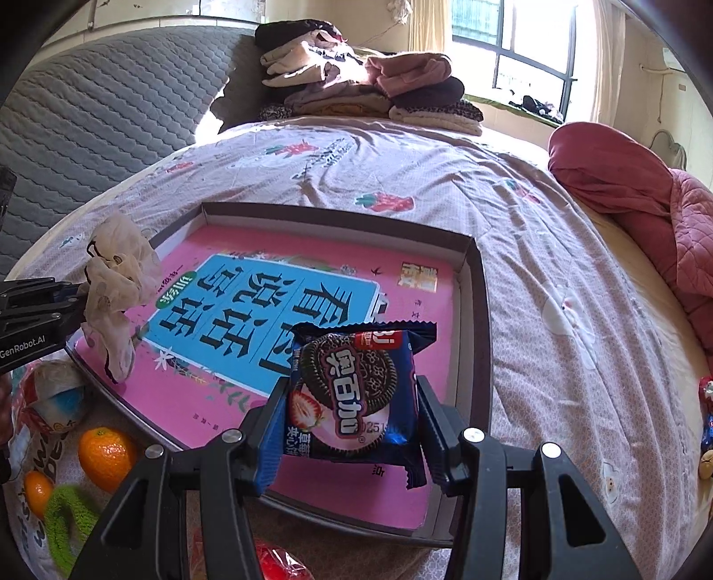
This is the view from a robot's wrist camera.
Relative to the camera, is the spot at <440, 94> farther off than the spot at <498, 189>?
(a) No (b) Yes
b

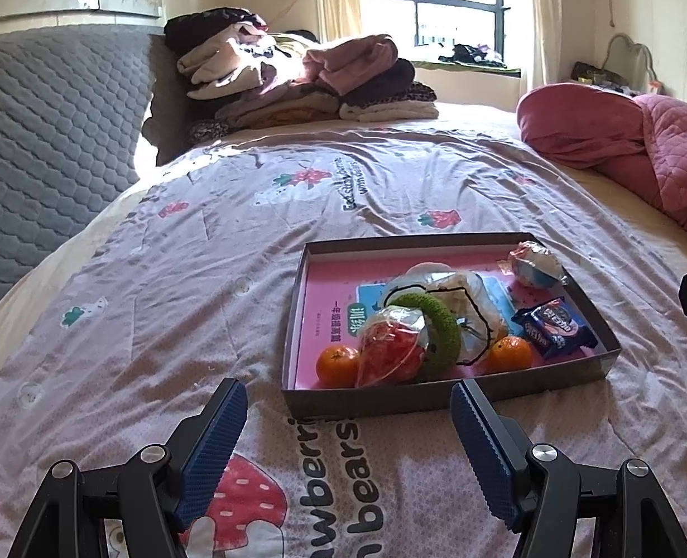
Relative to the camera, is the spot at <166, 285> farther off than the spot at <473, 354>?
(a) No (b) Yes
b

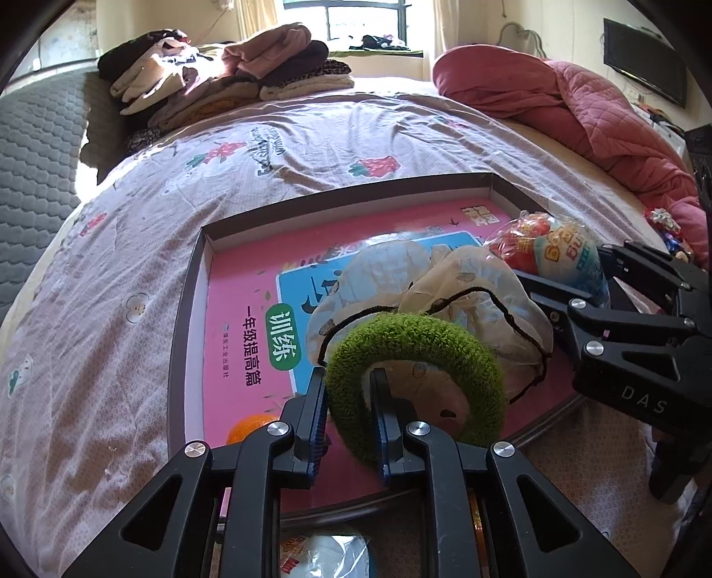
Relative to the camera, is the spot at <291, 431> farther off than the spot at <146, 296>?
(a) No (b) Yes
a

